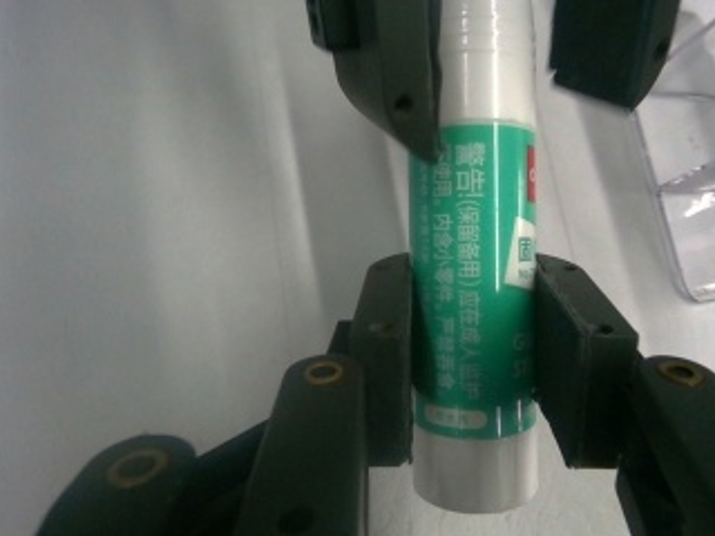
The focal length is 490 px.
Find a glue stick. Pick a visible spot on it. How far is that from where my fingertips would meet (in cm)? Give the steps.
Where the fingertips would meet: at (466, 295), depth ≈ 11.2 cm
Glue stick: at (472, 186), depth ≈ 7.8 cm
Ahead = object depth - fingertip depth = 7.8 - 11.2 = -3.4 cm
Right of the fingertips ≈ -0.2 cm
Down from the fingertips ≈ -1.9 cm
Distance = √(ahead² + right² + down²) = √((-3.4)² + (-0.2)² + (-1.9)²) = 3.9 cm
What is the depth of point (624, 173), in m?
0.176
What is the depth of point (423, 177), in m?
0.081
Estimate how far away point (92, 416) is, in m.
0.104
